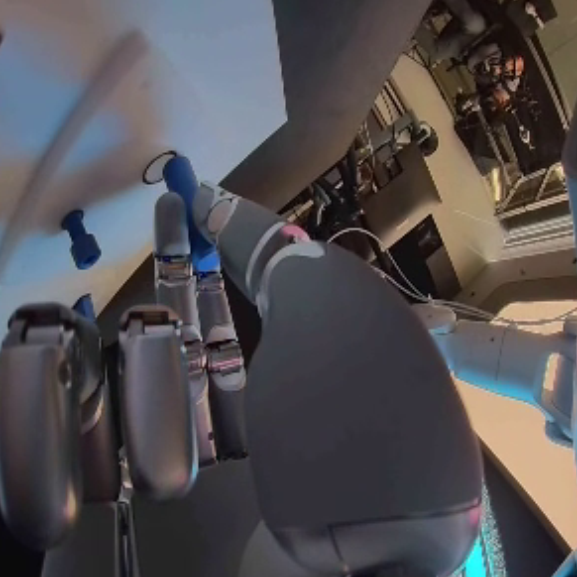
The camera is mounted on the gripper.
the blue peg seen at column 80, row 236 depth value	9.6 centimetres
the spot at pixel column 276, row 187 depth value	42.4 centimetres
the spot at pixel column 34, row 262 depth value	9.3 centimetres
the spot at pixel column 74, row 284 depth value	14.4 centimetres
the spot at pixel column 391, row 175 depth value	144.0 centimetres
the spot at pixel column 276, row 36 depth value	11.5 centimetres
